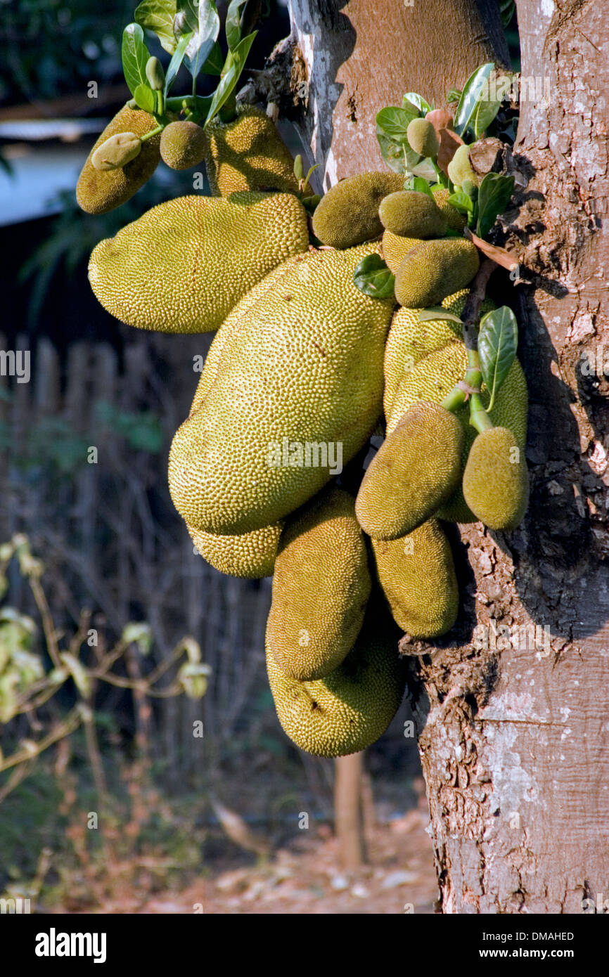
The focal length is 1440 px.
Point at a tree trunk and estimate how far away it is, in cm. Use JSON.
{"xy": [349, 811], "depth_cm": 484.7}
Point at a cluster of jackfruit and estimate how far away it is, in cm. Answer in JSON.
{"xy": [321, 411], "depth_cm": 196.1}
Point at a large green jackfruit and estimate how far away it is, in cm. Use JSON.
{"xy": [285, 398], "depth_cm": 196.5}
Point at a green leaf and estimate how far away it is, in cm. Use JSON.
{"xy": [496, 348], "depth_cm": 179.1}
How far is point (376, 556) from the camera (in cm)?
198.7
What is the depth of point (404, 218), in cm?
181.1
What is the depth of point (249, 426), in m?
1.973
